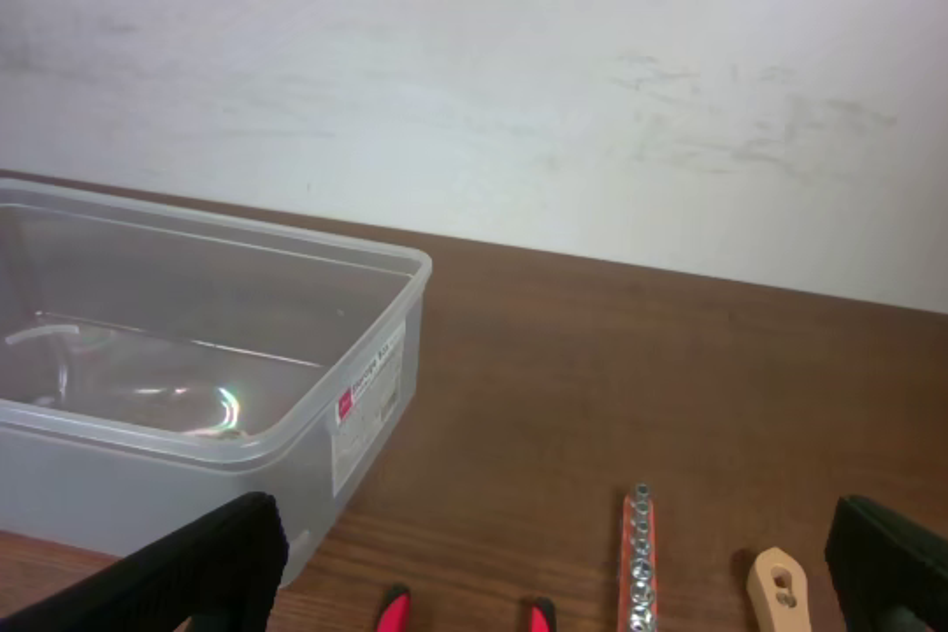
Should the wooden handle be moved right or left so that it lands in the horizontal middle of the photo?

left

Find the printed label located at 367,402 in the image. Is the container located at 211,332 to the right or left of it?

left

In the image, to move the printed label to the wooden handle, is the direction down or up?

down

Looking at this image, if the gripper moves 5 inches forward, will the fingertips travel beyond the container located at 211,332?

no

